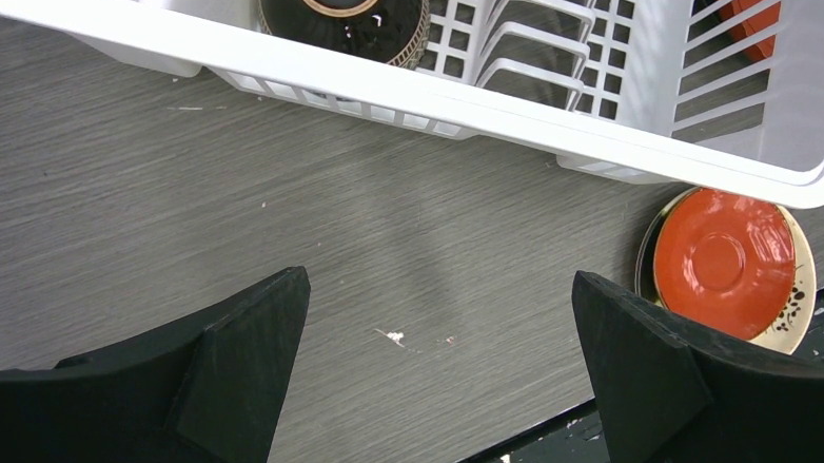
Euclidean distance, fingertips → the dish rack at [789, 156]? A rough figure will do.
roughly 20 centimeters
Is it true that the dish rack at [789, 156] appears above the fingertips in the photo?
yes
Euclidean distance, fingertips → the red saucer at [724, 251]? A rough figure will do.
roughly 29 centimeters
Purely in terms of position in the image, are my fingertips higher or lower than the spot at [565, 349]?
higher
